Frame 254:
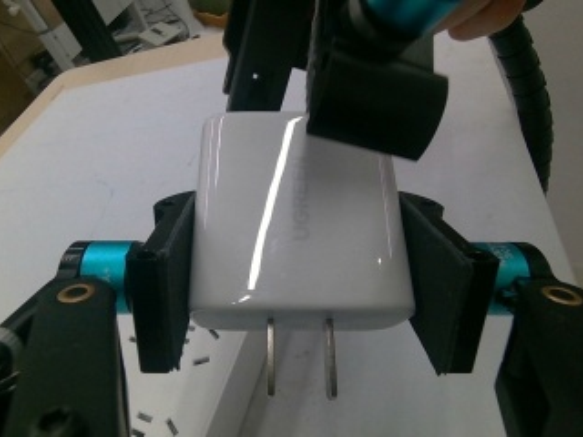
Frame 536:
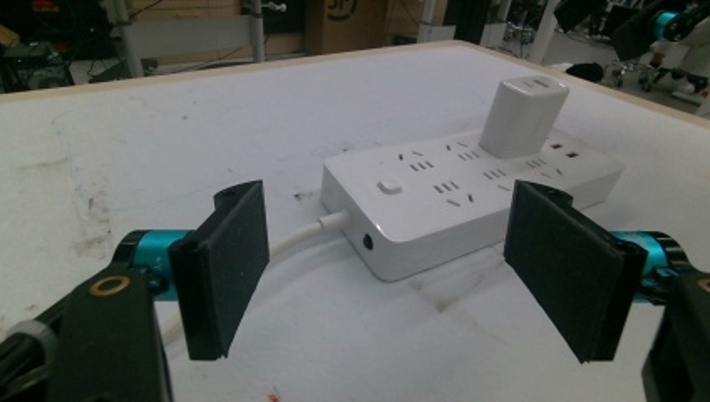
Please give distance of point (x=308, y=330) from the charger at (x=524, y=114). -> 19.0cm
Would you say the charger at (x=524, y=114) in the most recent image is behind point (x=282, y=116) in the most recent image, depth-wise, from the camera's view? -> no
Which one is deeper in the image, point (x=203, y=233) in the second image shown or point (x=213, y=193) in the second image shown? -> point (x=213, y=193) in the second image shown
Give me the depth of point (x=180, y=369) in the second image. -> 14.7cm
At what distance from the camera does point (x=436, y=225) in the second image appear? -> 19.2cm
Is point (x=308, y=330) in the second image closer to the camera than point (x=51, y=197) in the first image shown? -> yes
